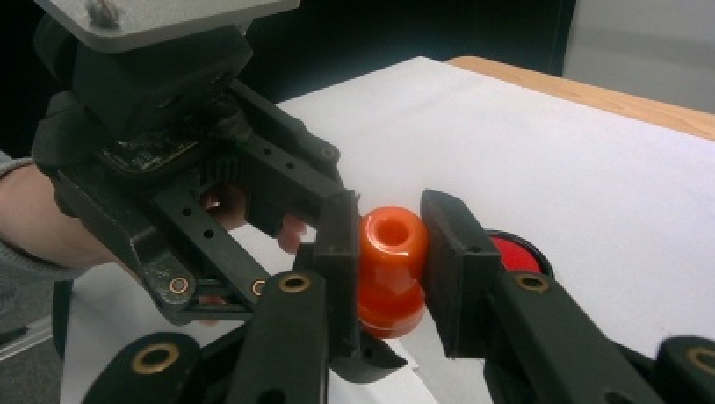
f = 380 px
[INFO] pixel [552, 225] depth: 27 centimetres
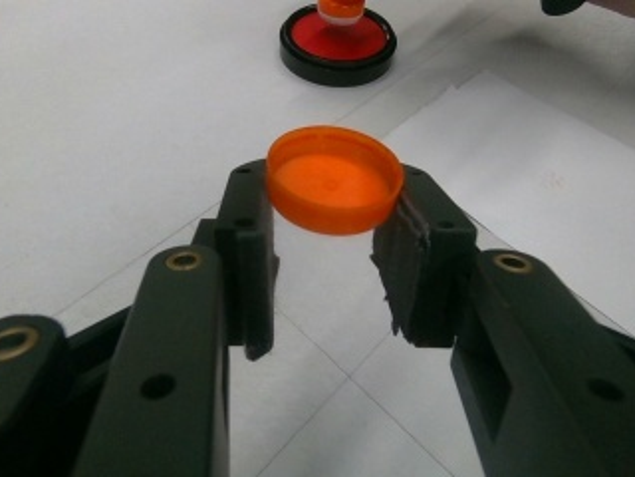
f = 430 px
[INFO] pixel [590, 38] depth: 29 centimetres
